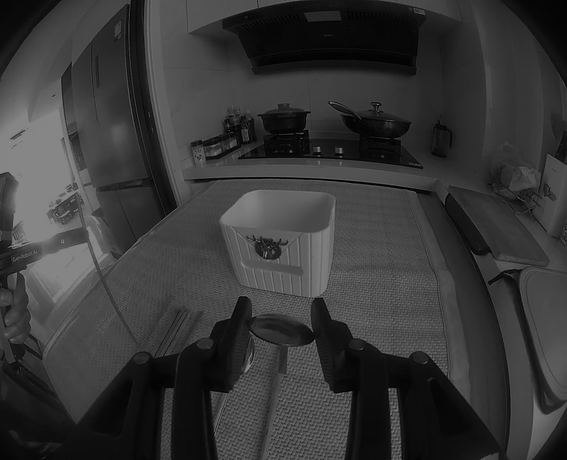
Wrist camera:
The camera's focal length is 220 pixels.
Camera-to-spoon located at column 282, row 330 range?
approximately 4 in
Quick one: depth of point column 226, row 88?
approximately 41 in
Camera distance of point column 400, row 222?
approximately 19 in
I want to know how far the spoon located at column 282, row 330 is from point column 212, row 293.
approximately 11 in
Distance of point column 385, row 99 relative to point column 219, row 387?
approximately 51 in
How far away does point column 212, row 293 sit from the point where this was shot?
approximately 14 in
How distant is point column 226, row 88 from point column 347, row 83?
approximately 27 in
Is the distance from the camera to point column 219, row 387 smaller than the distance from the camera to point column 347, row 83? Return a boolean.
true
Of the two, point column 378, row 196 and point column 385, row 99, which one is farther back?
point column 385, row 99
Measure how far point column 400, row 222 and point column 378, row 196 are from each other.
approximately 6 in
